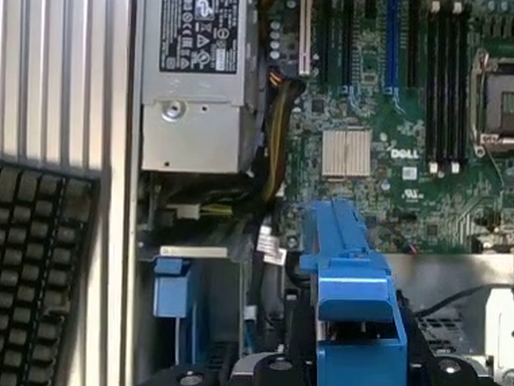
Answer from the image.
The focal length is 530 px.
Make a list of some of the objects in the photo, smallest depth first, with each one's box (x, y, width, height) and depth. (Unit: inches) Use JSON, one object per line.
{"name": "black RAM slot", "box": [436, 4, 17, 165], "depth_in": 19.8}
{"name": "black RAM slot", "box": [453, 13, 16, 150], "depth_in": 19.8}
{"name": "black RAM slot", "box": [425, 11, 15, 151], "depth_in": 19.8}

